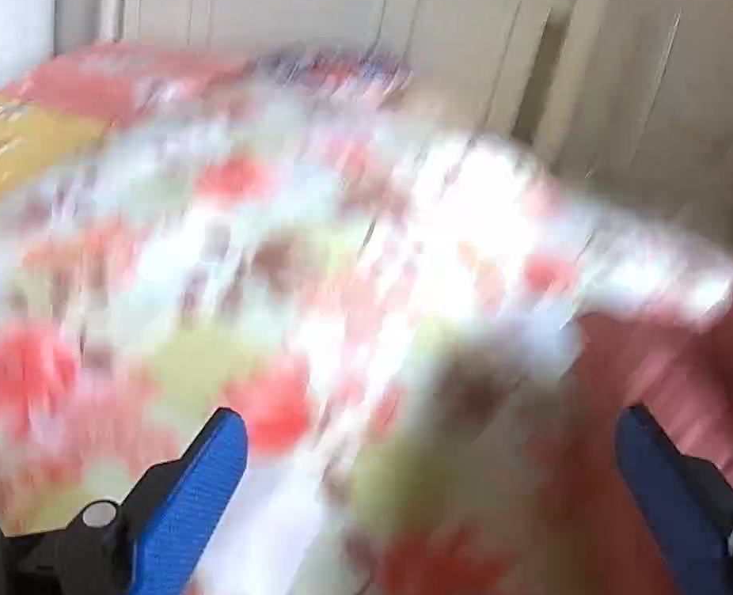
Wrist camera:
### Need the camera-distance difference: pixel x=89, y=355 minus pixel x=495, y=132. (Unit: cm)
-94.7 cm

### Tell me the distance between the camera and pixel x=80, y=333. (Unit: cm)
22.4 cm

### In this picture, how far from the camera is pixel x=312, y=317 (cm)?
27.5 cm

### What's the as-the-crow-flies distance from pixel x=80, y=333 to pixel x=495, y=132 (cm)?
114.0 cm

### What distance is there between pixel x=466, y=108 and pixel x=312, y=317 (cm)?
101.3 cm

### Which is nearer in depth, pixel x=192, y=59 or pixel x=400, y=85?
pixel x=400, y=85

